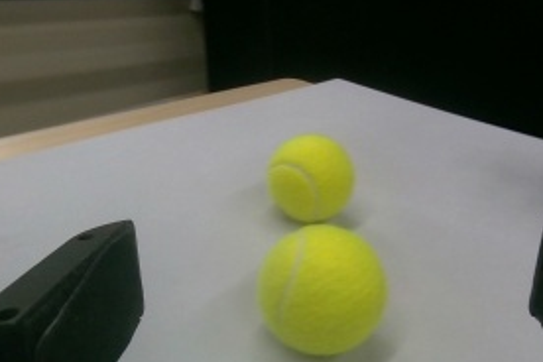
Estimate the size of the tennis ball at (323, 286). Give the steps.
Actual span ≈ 6.2 cm
Endpoints: (301, 351), (342, 230)
Span in the image = sqrt((342 - 301)^2 + (351 - 230)^2) = 128 px
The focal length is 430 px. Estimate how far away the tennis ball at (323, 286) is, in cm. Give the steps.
Distance = focal length * actual span / span in the image = 430 * 6.2 / 128 = 20.8 cm
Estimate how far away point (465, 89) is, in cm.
93.9
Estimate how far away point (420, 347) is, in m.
0.238
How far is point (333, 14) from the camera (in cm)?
113.4
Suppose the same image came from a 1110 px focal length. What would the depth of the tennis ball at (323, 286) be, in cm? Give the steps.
Distance = focal length * actual span / span in the image = 1110 * 6.2 / 128 = 53.8 cm
